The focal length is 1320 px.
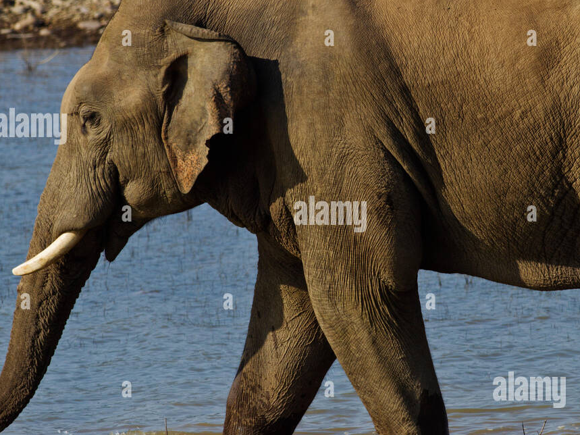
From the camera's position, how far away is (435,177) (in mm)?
6167

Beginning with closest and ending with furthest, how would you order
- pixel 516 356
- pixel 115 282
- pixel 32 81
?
pixel 516 356 → pixel 115 282 → pixel 32 81

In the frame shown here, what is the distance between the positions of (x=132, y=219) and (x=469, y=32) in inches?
76.7

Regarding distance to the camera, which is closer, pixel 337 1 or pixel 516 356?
pixel 337 1

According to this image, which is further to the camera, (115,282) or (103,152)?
(115,282)

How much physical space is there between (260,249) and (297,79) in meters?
1.26

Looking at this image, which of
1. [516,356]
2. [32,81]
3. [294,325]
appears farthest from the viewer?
[32,81]

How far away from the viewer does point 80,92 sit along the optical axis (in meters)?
6.54

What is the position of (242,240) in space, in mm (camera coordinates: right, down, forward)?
(-447, 217, 12314)

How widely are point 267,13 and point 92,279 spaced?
5424mm

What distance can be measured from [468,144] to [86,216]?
1.92 meters

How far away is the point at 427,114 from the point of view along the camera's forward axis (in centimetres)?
609

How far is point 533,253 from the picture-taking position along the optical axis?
6.18 m

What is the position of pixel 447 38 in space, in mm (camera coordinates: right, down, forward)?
(721, -818, 6019)

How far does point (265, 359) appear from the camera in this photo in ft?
23.4

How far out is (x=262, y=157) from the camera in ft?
20.8

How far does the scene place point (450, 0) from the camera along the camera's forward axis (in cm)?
606

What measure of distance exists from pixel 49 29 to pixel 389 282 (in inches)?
715

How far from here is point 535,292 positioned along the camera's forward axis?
414 inches

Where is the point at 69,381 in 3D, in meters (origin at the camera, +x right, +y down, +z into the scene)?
(-1.50, 1.11, 8.98)

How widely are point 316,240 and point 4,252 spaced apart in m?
6.51

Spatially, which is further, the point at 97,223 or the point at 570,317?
the point at 570,317

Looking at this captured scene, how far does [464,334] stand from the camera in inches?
377
